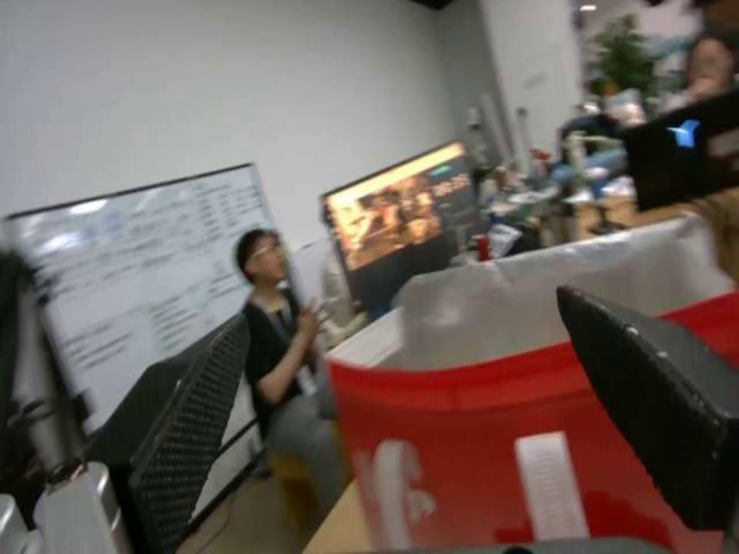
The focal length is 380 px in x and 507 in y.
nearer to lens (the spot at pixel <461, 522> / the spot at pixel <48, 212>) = the spot at pixel <461, 522>
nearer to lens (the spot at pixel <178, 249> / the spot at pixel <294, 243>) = the spot at pixel <178, 249>
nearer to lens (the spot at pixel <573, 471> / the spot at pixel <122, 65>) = the spot at pixel <573, 471>
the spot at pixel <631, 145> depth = 4 feet
